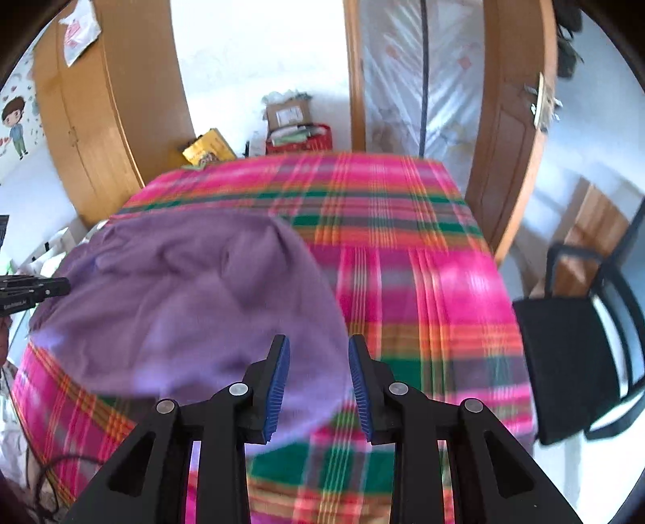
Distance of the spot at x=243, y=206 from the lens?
About 37.1 centimeters.
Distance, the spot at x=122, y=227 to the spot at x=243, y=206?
About 24.5 centimeters.
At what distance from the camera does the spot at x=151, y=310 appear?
About 21.4 centimeters.
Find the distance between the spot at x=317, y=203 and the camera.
About 35.9 centimeters.
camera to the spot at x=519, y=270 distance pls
About 110.3 centimeters.
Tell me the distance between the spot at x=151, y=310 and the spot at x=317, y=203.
About 26.7 centimeters.
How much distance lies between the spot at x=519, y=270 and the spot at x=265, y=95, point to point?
About 171.6 centimeters.
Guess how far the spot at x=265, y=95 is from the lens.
About 104.8 centimeters.
